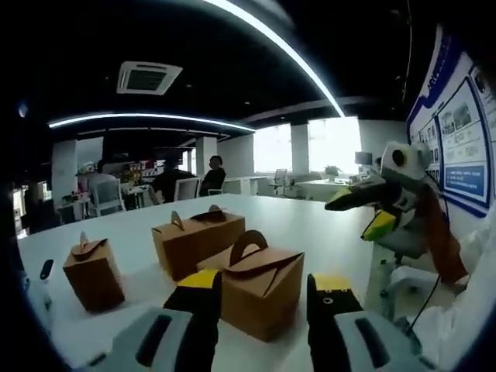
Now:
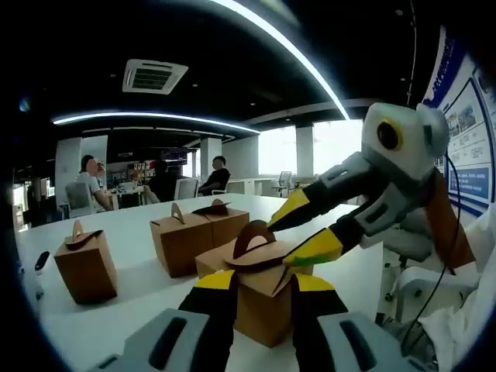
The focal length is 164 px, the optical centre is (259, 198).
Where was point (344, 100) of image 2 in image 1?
[339, 98]
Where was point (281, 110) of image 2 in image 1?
[276, 108]
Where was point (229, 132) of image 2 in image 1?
[224, 130]
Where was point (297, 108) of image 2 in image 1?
[291, 107]
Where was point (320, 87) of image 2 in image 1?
[314, 85]
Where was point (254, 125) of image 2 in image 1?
[249, 124]
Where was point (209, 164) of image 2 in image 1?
[205, 163]
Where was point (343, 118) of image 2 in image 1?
[338, 115]
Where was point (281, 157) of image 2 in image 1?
[276, 155]
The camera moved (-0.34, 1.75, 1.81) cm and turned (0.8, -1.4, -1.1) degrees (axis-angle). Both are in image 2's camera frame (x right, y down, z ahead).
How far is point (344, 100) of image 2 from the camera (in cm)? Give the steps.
In image 1: (339, 98)
Lens distortion: too large to triangulate
Depth: about 295.0 cm
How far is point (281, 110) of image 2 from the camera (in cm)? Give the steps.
In image 1: (276, 108)
Lens distortion: too large to triangulate
Depth: about 402.6 cm
